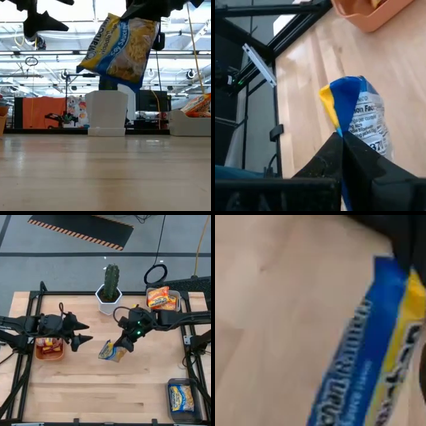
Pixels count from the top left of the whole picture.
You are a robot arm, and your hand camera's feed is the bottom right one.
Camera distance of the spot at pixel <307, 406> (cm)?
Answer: Roughly 40.9 cm.
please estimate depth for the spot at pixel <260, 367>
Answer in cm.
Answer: Depth: 41.0 cm.
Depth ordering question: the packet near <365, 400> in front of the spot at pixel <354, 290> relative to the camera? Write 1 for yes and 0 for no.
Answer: 1
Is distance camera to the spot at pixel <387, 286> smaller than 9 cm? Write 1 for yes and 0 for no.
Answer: 0
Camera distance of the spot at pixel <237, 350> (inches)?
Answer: I'd estimate 16.1 in.
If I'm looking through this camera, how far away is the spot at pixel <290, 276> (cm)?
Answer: I'd say 50.4 cm.
